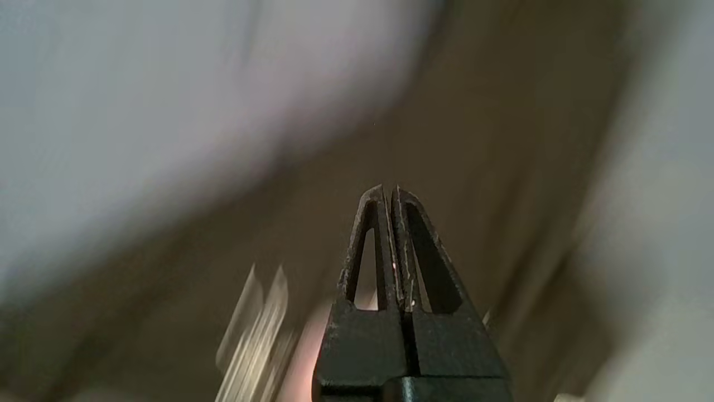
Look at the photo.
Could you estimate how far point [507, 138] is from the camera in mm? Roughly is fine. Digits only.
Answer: 242
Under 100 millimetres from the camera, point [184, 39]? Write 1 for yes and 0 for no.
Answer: 0
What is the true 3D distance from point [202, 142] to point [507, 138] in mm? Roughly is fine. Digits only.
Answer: 213
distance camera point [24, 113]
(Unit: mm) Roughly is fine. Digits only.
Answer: 290
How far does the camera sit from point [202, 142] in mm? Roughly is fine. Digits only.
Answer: 258
